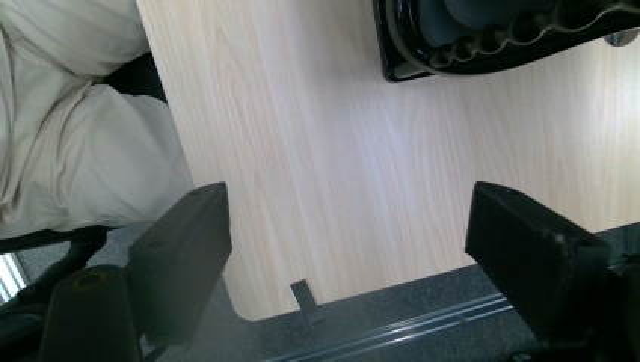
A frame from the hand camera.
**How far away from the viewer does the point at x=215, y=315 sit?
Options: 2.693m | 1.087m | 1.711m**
1.087m

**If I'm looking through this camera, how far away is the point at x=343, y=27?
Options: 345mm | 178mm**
345mm

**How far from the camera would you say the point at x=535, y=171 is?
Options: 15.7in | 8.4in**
15.7in

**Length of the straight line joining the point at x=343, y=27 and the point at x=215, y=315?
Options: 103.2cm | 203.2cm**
103.2cm

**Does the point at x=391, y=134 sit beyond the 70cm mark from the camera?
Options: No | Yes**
No

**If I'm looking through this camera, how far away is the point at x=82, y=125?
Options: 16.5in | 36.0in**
16.5in

